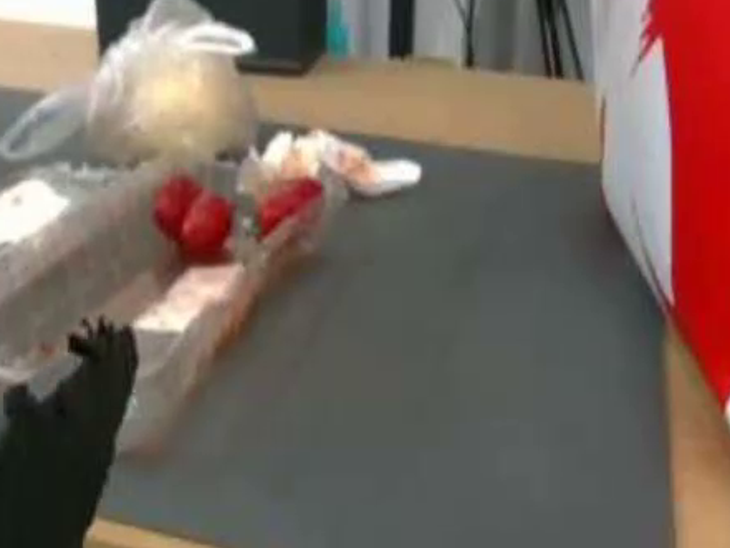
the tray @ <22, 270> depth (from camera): 33.0 cm
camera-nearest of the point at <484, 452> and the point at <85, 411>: The point at <85, 411>
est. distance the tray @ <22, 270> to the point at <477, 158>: 32.6 cm
